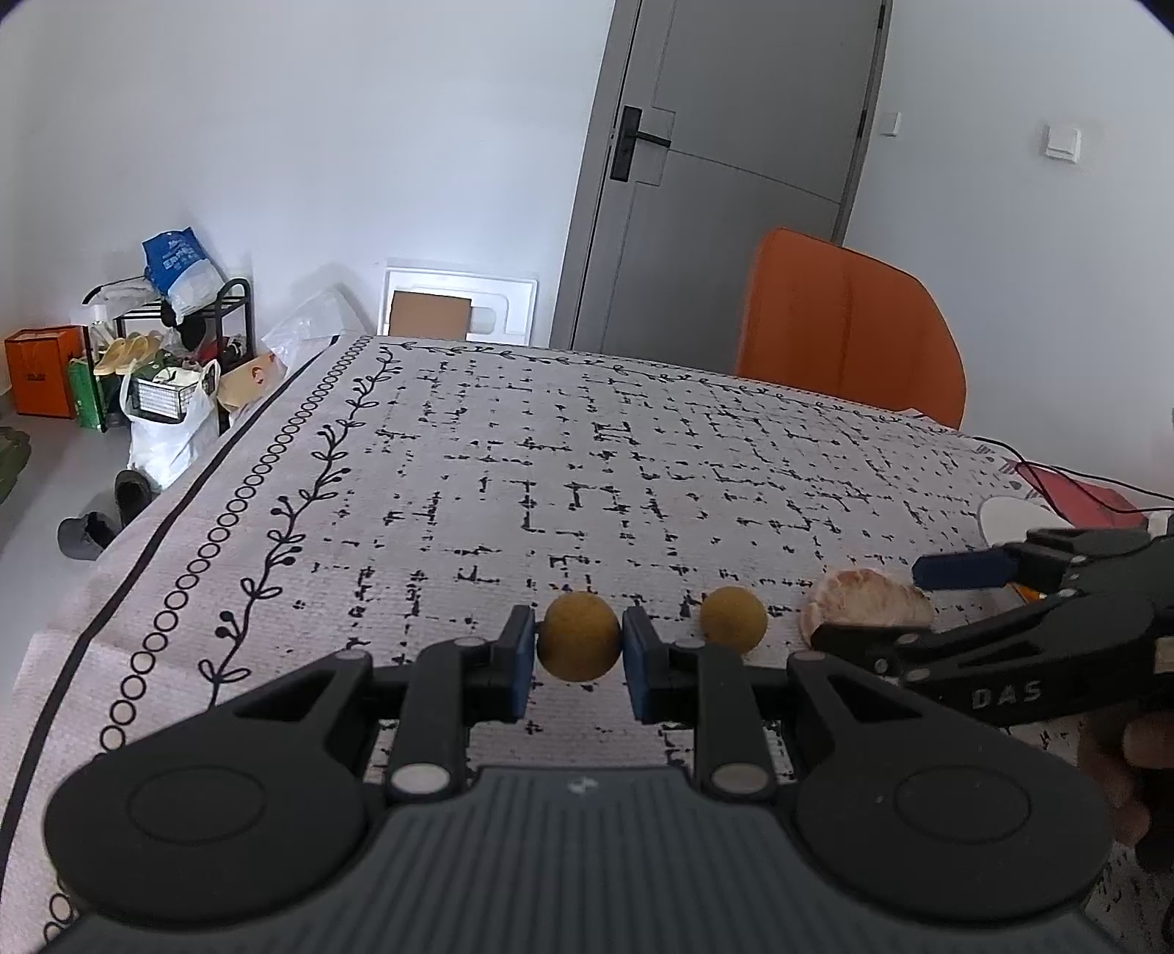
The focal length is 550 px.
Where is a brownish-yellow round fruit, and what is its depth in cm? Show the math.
Pixel: (580, 643)
Endpoints: (579, 592), (579, 682)
Size in the image = 682 - 592 = 90 px
True size ≈ 2.3 cm
Depth = focal length · true size / size in the image = 550 · 2.3 / 90 = 14.1 cm
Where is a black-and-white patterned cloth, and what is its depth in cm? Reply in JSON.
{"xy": [405, 492], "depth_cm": 25.2}
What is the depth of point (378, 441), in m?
0.286
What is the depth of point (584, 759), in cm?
15.6
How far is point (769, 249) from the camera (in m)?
0.661
